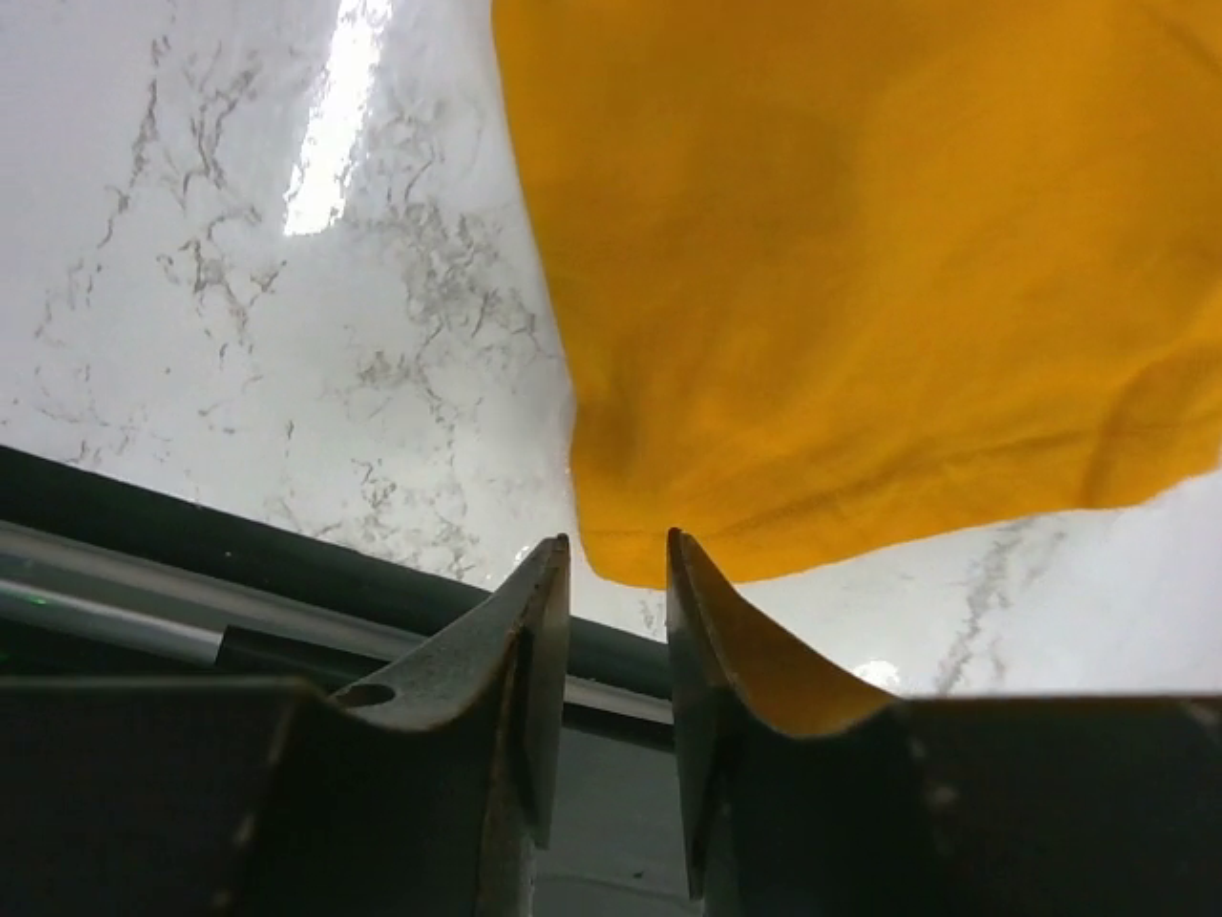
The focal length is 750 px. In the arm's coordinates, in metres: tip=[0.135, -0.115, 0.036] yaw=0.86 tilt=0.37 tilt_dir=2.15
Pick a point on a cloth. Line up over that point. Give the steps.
Cloth: pixel (884, 253)
Spot straight below the gripper: (601, 479)
Offset right in the image: about 0.058 m
Offset up in the image: about 0.052 m
Image right, in the arm's axes = (cos(yaw), sin(yaw)) = (cos(0.86), sin(0.86)) = (0.652, 0.758)
Image up, in the arm's axes = (-sin(yaw), cos(yaw)) = (-0.758, 0.652)
Move = offset right * image right + offset up * image up = 0.058 * (0.652, 0.758) + 0.052 * (-0.758, 0.652) = (-0.002, 0.078) m
Target = tip + move = (0.135, -0.115) + (-0.002, 0.078) = (0.133, -0.037) m
Distance to move = sqrt((-0.002)^2 + 0.078^2) = 0.078 m
Lined up before moving (within 0.02 m)? 0.078 >= 0.02, so no
